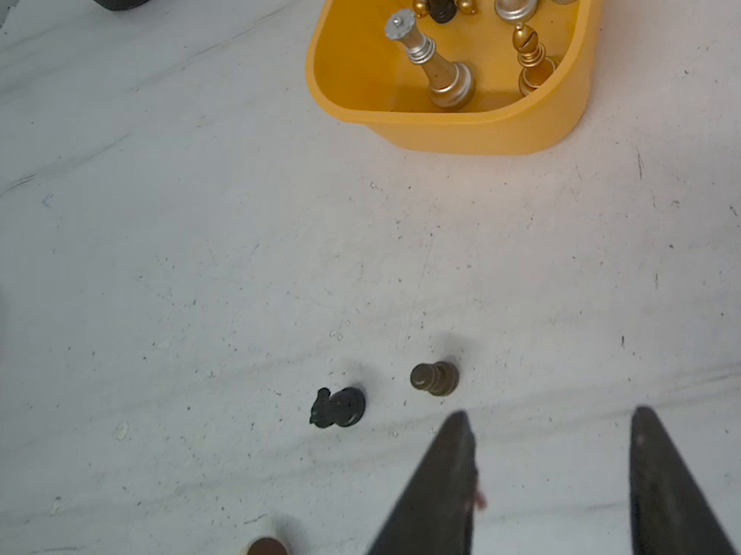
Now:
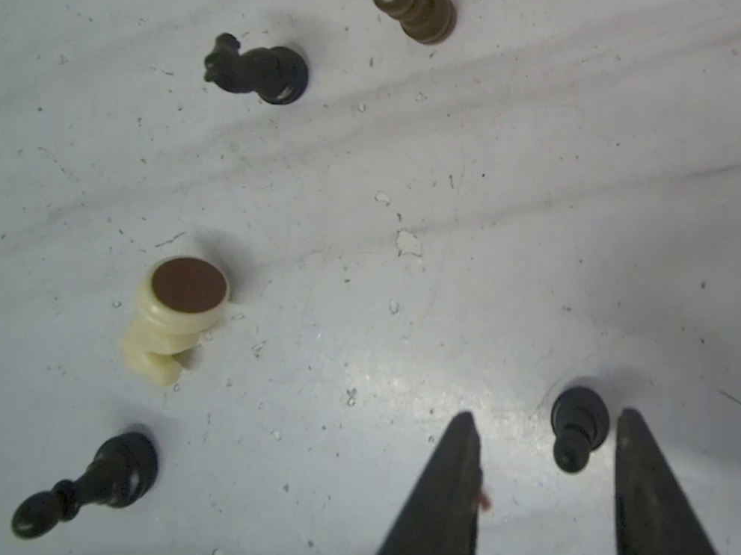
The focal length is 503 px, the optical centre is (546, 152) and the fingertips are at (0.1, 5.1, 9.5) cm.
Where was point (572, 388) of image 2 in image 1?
out of view
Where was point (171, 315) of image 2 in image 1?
out of view
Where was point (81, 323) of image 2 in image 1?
out of view
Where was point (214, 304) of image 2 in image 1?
out of view
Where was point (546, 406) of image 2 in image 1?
out of view
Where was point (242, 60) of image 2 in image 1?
[330, 404]
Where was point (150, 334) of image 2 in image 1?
out of view
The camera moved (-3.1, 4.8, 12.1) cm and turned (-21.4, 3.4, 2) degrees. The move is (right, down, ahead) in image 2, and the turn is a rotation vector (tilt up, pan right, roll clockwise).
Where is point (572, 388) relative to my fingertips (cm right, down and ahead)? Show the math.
Match in image 1: out of view, so can't triangulate
Depth by eye ≈ 13.9 cm
Right of the camera ≈ 0.7 cm
Down from the camera ≈ 6.1 cm
From the fingertips = (right, down, depth) - fingertips = (0.7, 6.1, 13.9) - (0.1, 5.1, 9.5) = (0.6, 1.0, 4.4) cm
Between the fingers? no
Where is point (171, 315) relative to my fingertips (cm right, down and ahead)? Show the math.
Match in image 1: out of view, so can't triangulate
Depth by eye ≈ 14.6 cm
Right of the camera ≈ -10.9 cm
Down from the camera ≈ 4.4 cm
From the fingertips = (right, down, depth) - fingertips = (-10.9, 4.4, 14.6) - (0.1, 5.1, 9.5) = (-11.0, -0.7, 5.1) cm
Between the fingers? no
